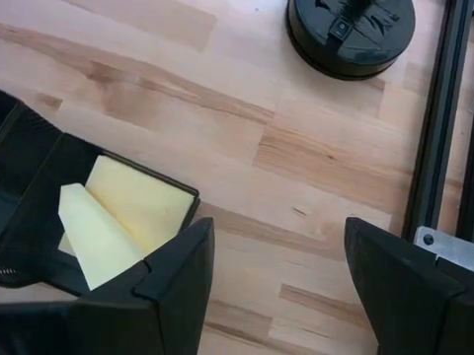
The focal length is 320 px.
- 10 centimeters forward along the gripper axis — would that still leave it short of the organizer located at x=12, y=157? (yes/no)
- no
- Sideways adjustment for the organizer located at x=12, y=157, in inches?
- left by 5.9 inches
